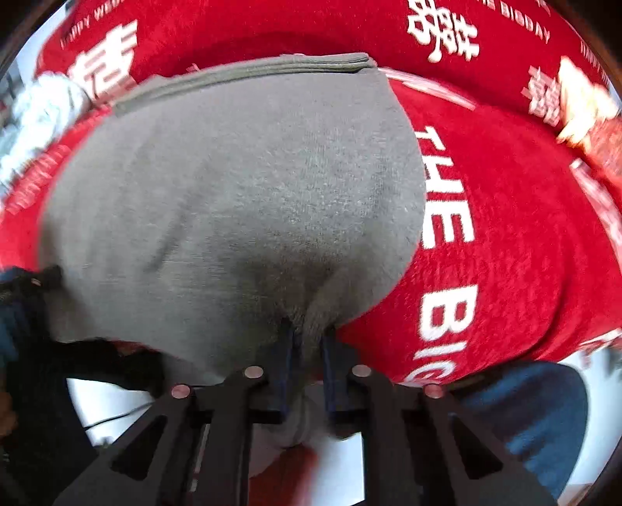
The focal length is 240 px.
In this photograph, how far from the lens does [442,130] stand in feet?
0.52

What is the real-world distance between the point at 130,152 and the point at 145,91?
19.0 cm

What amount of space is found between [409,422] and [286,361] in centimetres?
5.1

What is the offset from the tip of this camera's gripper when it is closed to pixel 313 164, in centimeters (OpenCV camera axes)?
(0.4, -9.6, 0.2)

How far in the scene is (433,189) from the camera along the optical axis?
12.9 cm

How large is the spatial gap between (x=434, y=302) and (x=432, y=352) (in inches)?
1.25

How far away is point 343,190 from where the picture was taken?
12.4 cm

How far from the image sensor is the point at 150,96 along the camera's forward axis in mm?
219

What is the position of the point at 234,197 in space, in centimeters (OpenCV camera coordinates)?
(-4.0, -3.9, 12.8)

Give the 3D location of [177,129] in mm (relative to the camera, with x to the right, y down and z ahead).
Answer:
(-108, -116, 158)

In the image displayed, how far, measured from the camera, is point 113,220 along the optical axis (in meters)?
0.13

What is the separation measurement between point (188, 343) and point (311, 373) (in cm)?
7.2

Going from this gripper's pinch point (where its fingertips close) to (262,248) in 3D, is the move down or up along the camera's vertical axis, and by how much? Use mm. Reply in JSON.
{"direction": "up", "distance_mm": 46}

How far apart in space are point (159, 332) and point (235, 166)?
0.370 ft

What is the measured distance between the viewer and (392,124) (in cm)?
14.4

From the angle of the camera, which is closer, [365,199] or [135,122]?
[365,199]

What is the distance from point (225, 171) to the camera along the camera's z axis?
135 mm

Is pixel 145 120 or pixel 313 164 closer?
pixel 313 164

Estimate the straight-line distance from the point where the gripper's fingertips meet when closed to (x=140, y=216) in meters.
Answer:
0.13

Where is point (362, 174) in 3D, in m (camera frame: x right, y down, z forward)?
(0.033, -0.052, 0.127)

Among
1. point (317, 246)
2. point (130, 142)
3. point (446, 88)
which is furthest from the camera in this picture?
point (446, 88)

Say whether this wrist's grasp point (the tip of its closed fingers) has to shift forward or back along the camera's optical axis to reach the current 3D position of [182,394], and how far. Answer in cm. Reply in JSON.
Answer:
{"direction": "back", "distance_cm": 6.5}

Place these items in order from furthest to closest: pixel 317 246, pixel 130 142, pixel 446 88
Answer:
pixel 446 88, pixel 130 142, pixel 317 246

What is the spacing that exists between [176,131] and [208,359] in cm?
17.9

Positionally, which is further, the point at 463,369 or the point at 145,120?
the point at 145,120

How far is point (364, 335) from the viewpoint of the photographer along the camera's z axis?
0.12 m

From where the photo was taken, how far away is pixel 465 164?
0.453 ft
